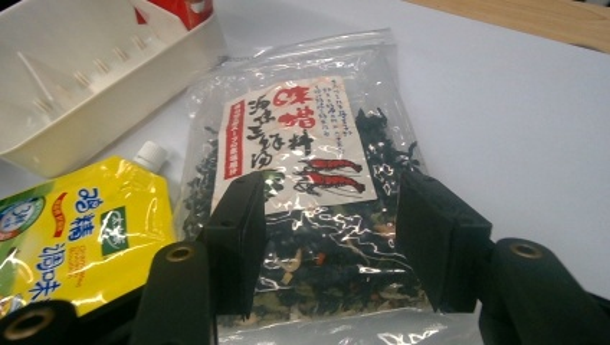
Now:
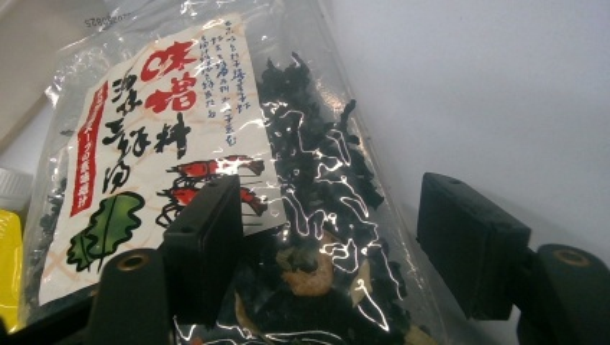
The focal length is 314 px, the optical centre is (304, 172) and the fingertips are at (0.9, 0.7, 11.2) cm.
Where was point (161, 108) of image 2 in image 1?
[291, 124]
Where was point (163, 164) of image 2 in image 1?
[295, 157]
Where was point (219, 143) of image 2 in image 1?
[333, 151]
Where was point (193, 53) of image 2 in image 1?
[310, 95]
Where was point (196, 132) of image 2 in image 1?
[317, 142]
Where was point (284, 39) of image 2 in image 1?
[370, 97]
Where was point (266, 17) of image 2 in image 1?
[358, 82]
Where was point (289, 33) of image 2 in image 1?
[374, 95]
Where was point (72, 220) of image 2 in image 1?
[228, 181]
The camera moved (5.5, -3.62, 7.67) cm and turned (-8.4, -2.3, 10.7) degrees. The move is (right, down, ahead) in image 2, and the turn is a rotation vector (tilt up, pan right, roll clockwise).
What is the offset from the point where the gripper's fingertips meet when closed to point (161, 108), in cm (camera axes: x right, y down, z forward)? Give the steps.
Match in image 1: (291, 124)
Lens distortion: small
Without the rotation = (291, 124) rotated by (8.4, 2.3, -10.7) degrees = (290, 78)
Parallax in x = 290 − 161 = 129 px
Pixels from centre = 290 − 304 = -14 px
Depth = (focal length × move right − pixels from centre × move ahead) / parallax = (314 × 5.5 − (-14) × 7.67) / 129 = (1727 − (-107.38)) / 129 = 1834.38 / 129 = 14.2 cm
Right of the camera = (x − centre x) × depth / focal length = (161 − 304) × 14.2 / 314 = -6.5 cm
Down from the camera = (y − centre y) × depth / focal length = (108 − 172) × 14.2 / 314 = -2.9 cm
Offset = (right, down, depth) − fingertips = (-6.5, -2.9, 14.2) − (0.9, 0.7, 11.2) = (-7.4, -3.6, 3.0) cm
Would closing now pinch that exact spot? no
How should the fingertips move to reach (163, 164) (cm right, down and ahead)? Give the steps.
Match in image 1: (295, 157)
Lens distortion: small
Without the rotation = (295, 157) rotated by (8.4, 2.3, -10.7) degrees = (300, 111)
Parallax in x = 300 − 163 = 137 px
Pixels from centre = 300 − 304 = -4 px
Depth = (focal length × move right − pixels from centre × move ahead) / parallax = (314 × 5.5 − (-4) × 7.67) / 137 = (1727 − (-30.68)) / 137 = 1757.68 / 137 = 12.8 cm
Right of the camera = (x − centre x) × depth / focal length = (163 − 304) × 12.8 / 314 = -5.7 cm
Down from the camera = (y − centre y) × depth / focal length = (164 − 172) × 12.8 / 314 = -0.3 cm
Offset = (right, down, depth) − fingertips = (-5.7, -0.3, 12.8) − (0.9, 0.7, 11.2) = (-6.6, -1.0, 1.6) cm
Would closing now pinch that exact spot? no
